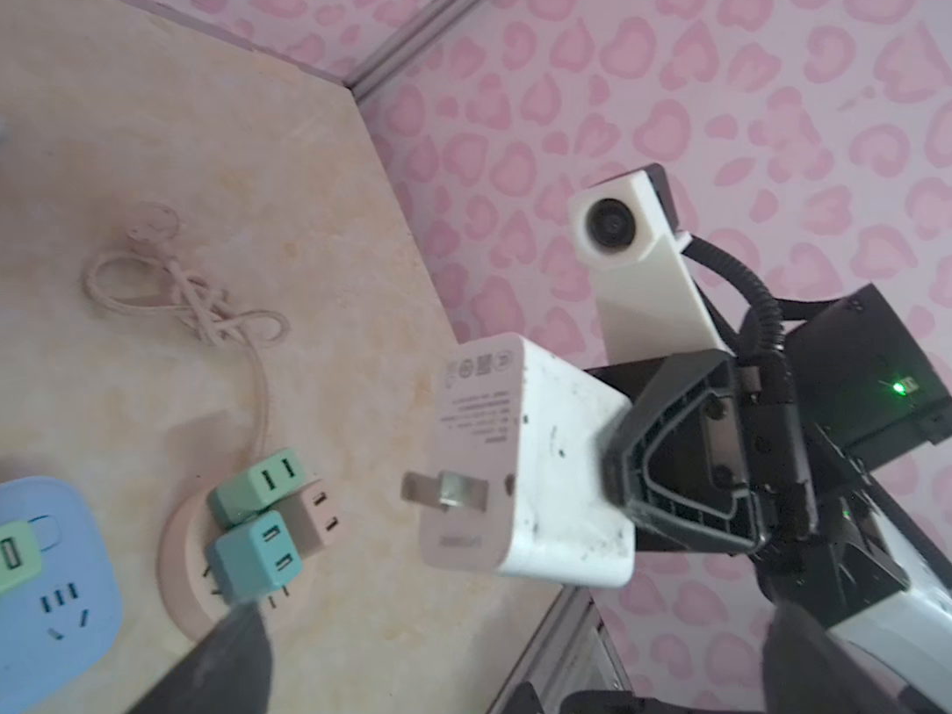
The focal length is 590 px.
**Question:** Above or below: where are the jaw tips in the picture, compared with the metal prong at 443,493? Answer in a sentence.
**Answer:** In the picture, the jaw tips are below the metal prong at 443,493.

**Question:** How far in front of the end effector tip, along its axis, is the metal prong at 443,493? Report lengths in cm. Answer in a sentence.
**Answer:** I'd say 4.4 cm.

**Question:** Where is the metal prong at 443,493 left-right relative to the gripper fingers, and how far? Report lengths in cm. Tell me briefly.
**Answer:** Approximately 1.4 cm to the left.

